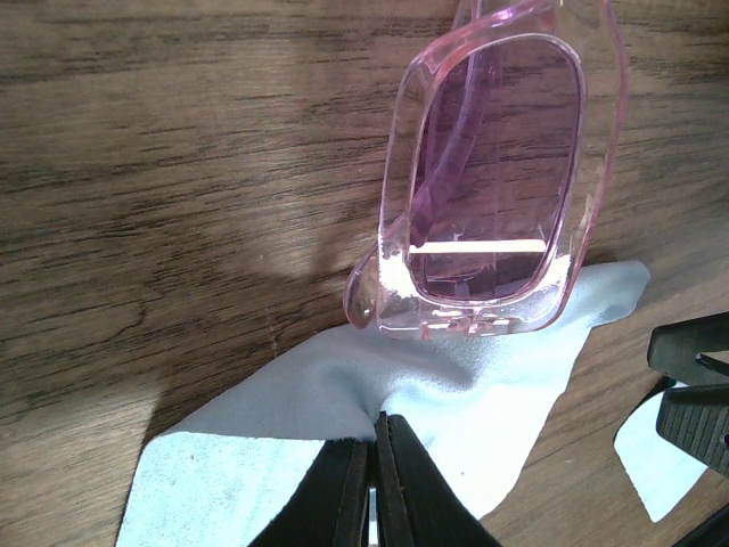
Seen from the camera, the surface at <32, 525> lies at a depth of 4 inches.
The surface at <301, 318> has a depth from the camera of 4 inches.
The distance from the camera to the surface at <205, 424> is 4 inches.
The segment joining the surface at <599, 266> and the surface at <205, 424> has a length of 5 inches.
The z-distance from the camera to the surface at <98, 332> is 3 inches.
